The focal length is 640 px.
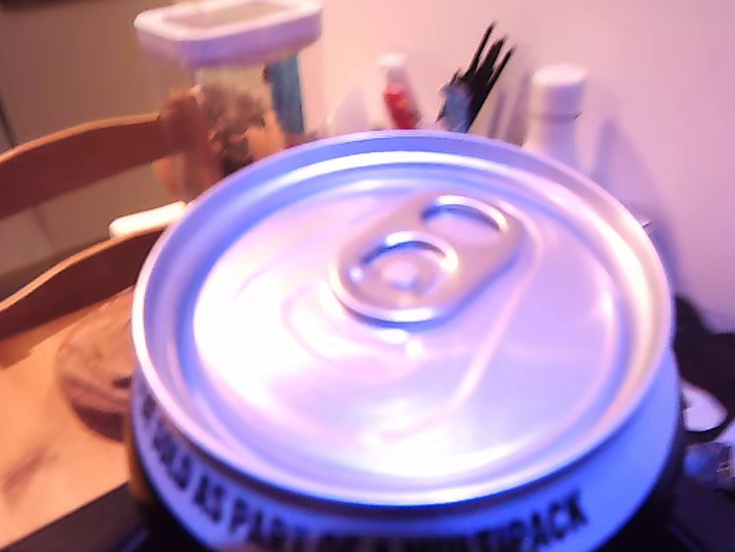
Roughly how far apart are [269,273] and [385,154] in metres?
0.02

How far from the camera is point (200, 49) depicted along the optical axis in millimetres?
536

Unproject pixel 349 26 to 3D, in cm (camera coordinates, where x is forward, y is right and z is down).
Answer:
(80.5, -2.1, -31.0)

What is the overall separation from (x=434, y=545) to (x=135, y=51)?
1763mm

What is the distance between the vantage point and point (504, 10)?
1.964 feet

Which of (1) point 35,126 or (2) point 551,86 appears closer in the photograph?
(2) point 551,86

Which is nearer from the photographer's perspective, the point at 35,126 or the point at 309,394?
the point at 309,394

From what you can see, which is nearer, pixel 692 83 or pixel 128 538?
pixel 128 538

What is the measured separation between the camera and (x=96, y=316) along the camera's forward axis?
0.63 metres

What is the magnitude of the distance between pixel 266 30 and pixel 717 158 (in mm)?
386

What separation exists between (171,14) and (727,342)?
1.769ft

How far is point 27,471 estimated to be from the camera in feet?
1.76

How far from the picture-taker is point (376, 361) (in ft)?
0.21

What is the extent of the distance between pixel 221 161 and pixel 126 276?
0.683 feet

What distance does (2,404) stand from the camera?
599mm

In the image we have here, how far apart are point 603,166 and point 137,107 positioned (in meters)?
1.40

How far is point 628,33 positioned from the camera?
1.654 feet

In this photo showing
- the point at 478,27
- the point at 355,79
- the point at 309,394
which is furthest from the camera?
the point at 355,79

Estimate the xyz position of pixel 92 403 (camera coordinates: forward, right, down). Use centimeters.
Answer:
(55.9, -23.6, 11.0)

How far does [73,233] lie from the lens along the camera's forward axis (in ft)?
6.05

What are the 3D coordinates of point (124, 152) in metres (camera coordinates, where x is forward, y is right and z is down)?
(0.734, -0.271, -0.138)

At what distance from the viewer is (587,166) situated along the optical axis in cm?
58.3

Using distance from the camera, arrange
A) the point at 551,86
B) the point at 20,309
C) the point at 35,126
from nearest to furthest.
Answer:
1. the point at 551,86
2. the point at 20,309
3. the point at 35,126
